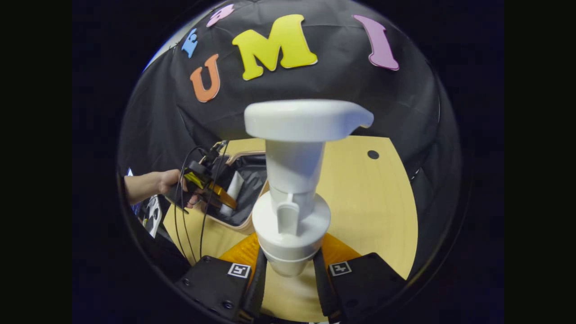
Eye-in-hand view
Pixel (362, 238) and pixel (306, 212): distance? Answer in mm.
348 mm
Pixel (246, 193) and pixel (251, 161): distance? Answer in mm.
164 mm
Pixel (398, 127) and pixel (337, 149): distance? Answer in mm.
337 mm
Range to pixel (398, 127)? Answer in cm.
50 cm
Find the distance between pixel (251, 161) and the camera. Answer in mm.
584 mm
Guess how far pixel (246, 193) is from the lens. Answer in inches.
19 in
